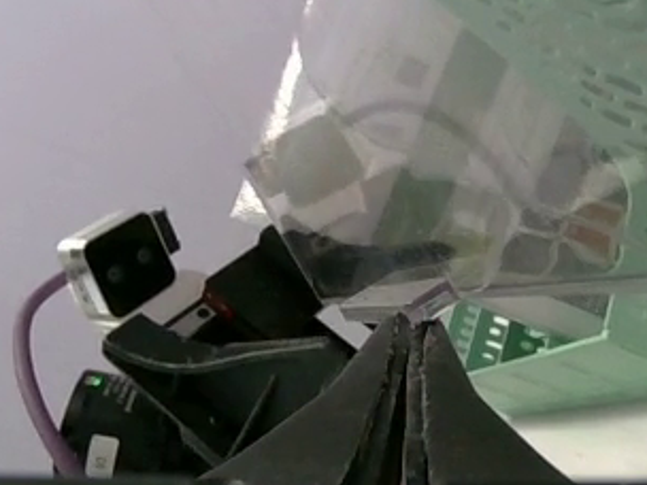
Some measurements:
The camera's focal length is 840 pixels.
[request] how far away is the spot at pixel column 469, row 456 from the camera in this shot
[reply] Approx. 8.4 centimetres.
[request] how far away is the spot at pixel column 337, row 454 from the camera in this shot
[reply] Approx. 8.6 centimetres.
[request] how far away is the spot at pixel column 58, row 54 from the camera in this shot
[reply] Approx. 95.2 centimetres.
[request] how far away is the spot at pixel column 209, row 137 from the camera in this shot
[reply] Approx. 97.5 centimetres.
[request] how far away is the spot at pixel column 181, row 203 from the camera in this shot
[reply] Approx. 96.1 centimetres.
